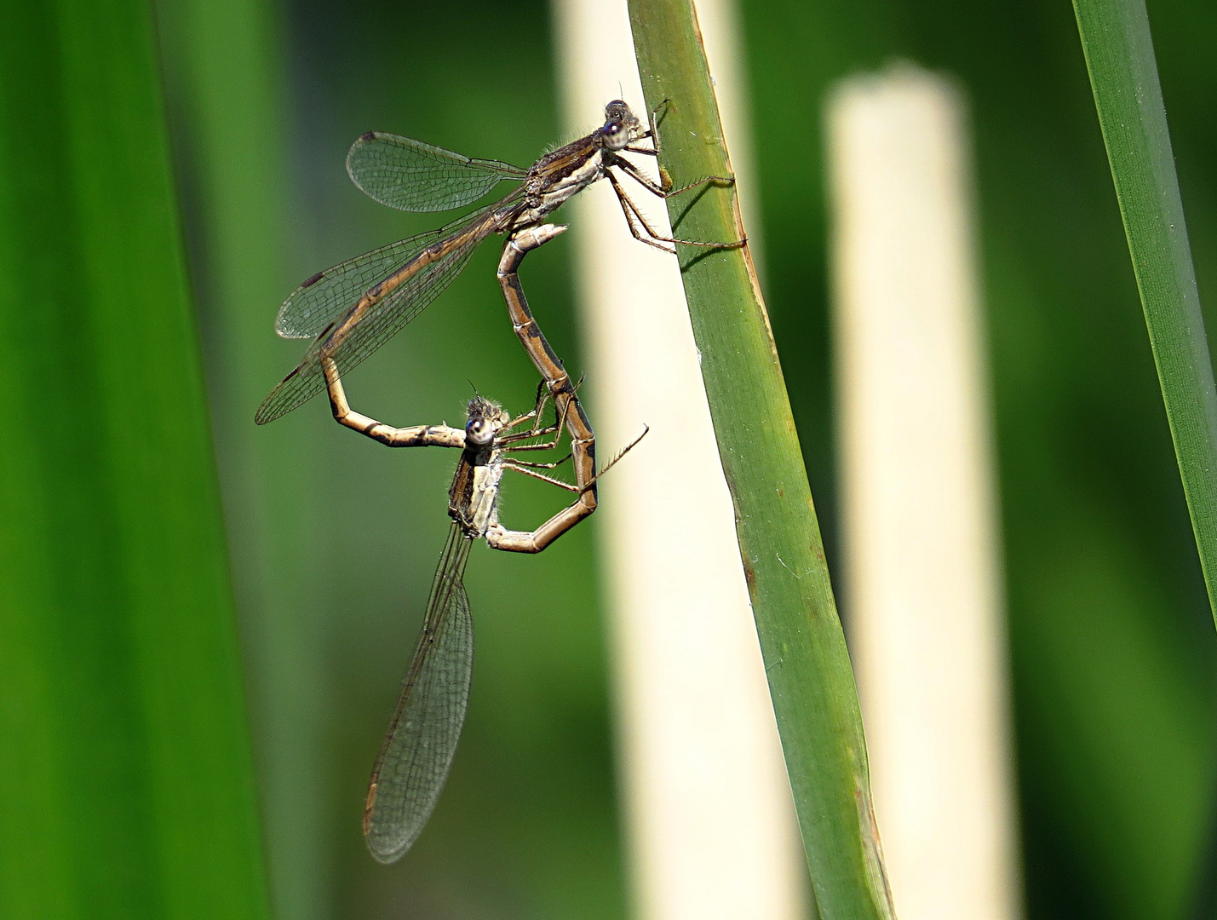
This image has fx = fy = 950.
Prompt: How much distance separates the camera from the lower damselfly at (x=451, y=616) in centimetres? Number only.
Response: 6.1

Prompt: Between the damselfly at (x=445, y=250) and point (x=1094, y=296), what's the distance in centimetres? Number only.
Response: 4.6

Prompt: Find the distance between the damselfly at (x=445, y=250) and the camera. Measure in centimetres. Number only.
Response: 5.6

Prompt: I need to know: is point (x=568, y=178) nearer the camera than point (x=980, y=700) is? (yes/no)
Response: Yes.

Prompt: Okay, point (x=79, y=394) versus point (x=1094, y=296): which one's closer to the camera?
Response: point (x=79, y=394)

